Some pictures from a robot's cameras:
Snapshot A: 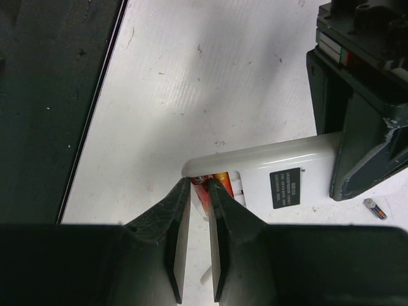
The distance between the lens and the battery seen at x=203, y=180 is 0.144 m.
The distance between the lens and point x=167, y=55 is 0.212 m.
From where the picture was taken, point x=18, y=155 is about 0.206 m away.
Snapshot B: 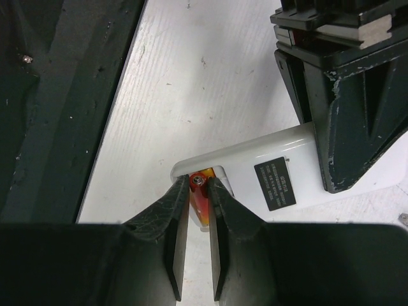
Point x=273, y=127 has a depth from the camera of 0.254 m.
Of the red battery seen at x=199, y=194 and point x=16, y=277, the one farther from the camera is the red battery seen at x=199, y=194.
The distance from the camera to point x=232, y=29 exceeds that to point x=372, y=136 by 0.118 m.
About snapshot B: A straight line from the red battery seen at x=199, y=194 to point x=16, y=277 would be 0.120 m long.
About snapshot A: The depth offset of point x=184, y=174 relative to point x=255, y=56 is -0.086 m.
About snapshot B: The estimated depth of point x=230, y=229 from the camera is 0.073 m.
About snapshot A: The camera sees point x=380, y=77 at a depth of 0.092 m.
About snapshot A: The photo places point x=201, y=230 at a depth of 0.274 m.
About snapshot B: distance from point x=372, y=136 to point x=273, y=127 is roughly 0.136 m
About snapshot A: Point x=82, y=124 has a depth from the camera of 0.212 m.
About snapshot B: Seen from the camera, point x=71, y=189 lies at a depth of 0.240 m.
